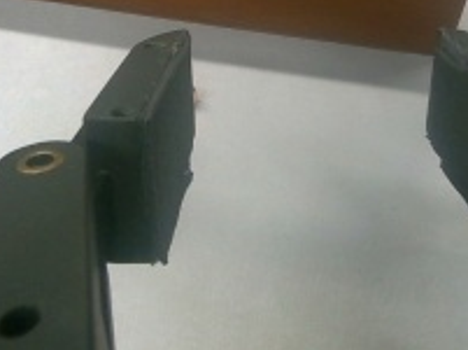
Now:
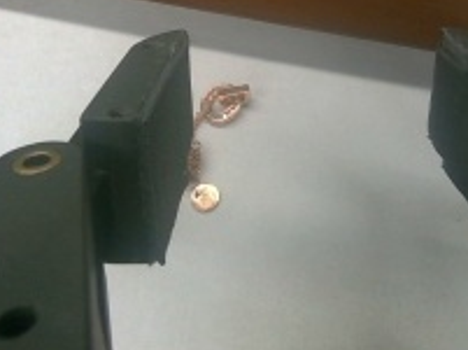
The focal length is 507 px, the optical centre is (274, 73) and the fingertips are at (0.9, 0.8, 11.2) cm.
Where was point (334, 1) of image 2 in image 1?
[275, 3]
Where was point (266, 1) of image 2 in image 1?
[211, 5]
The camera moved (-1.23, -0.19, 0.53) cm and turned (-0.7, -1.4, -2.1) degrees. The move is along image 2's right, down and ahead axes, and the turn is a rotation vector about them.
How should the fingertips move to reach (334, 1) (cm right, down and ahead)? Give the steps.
Same point in image 1: (275, 3)
Lens distortion: small
Corrected for the turn = (275, 3) rotated by (0.7, 1.4, 2.1) degrees = (290, -3)
Parallax in x = 290 − 334 = -44 px
Pixels from centre = 290 − 274 = 16 px
Depth = (focal length × move right − pixels from centre × move ahead) ÷ parallax = (507 × (-1.23) − 16 × 0.53) ÷ (-44) = (-623.61 − 8.48) ÷ (-44) = -632.09 ÷ (-44) = 14.4 cm
Right of the camera = (x − centre x) × depth ÷ focal length = (334 − 274) × 14.4 ÷ 507 = 1.7 cm
Down from the camera = (y − centre y) × depth ÷ focal length = (1 − 73) × 14.4 ÷ 507 = -2.0 cm
From the fingertips = (right, down, depth) − fingertips = (1.7, -2.0, 14.4) − (0.9, 0.8, 11.2) = (0.8, -2.8, 3.2) cm
Between the fingers? no
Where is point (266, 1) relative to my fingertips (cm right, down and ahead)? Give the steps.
Same point in image 1: (211, 5)
Lens distortion: small
Corrected for the turn = (211, 5) rotated by (0.7, 1.4, 2.1) degrees = (226, -3)
Parallax in x = 226 − 266 = -40 px
Pixels from centre = 226 − 274 = -48 px
Depth = (focal length × move right − pixels from centre × move ahead) ÷ parallax = (507 × (-1.23) − (-48) × 0.53) ÷ (-40) = (-623.61 − (-25.44)) ÷ (-40) = -598.17 ÷ (-40) = 15.0 cm
Right of the camera = (x − centre x) × depth ÷ focal length = (266 − 274) × 15.0 ÷ 507 = -0.2 cm
Down from the camera = (y − centre y) × depth ÷ focal length = (1 − 73) × 15.0 ÷ 507 = -2.1 cm
From the fingertips = (right, down, depth) − fingertips = (-0.2, -2.1, 15.0) − (0.9, 0.8, 11.2) = (-1.1, -2.9, 3.8) cm
Between the fingers? no
